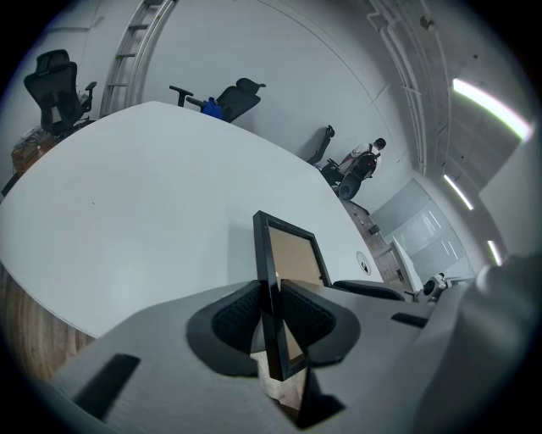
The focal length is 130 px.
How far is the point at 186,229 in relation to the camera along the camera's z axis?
0.400 feet

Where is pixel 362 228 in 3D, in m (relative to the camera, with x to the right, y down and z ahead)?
(2.570, 0.313, 3.095)

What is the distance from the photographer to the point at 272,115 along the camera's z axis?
1.62m

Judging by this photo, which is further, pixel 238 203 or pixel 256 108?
pixel 256 108

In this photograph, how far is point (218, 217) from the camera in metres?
0.15

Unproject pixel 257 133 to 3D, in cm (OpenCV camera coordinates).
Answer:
(-19.1, -131.1, 179.3)

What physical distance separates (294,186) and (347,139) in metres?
2.74

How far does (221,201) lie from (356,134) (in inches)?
119.87

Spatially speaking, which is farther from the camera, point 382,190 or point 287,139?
point 382,190

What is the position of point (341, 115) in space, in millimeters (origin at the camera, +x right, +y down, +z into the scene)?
(1248, -1773, 1715)

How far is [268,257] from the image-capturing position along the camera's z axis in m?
0.12

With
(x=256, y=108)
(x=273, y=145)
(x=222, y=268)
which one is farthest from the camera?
(x=256, y=108)

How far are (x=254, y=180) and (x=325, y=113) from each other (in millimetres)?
2370

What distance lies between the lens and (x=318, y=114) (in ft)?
5.50

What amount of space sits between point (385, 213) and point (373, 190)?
1468 mm

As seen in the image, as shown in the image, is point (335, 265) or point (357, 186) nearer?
point (335, 265)

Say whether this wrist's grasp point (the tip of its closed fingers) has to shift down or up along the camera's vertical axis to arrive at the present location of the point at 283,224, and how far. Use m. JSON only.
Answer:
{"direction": "up", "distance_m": 0.045}

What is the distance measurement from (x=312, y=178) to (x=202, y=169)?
390 mm

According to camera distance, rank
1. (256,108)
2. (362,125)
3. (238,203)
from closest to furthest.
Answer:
(238,203), (256,108), (362,125)

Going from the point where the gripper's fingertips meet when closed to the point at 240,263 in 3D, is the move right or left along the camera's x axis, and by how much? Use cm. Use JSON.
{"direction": "left", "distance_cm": 4.0}

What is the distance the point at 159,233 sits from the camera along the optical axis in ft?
0.34

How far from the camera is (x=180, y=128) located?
23.9 centimetres

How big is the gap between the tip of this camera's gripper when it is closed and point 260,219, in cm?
6.2

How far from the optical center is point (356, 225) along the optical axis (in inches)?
114.90

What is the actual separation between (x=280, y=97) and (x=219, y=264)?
217.8cm

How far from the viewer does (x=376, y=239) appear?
126.67 inches

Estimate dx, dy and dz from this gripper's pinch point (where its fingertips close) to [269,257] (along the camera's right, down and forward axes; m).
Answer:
(-0.008, -0.015, 0.011)
